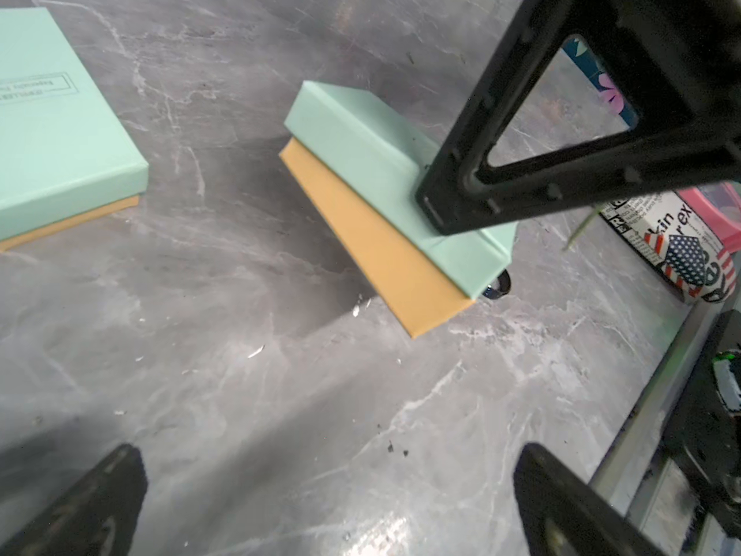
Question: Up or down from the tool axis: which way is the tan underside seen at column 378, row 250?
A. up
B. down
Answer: A

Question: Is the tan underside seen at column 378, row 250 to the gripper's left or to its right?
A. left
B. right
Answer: B

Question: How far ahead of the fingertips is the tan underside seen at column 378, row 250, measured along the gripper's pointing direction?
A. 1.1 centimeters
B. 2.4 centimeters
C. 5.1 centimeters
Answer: C

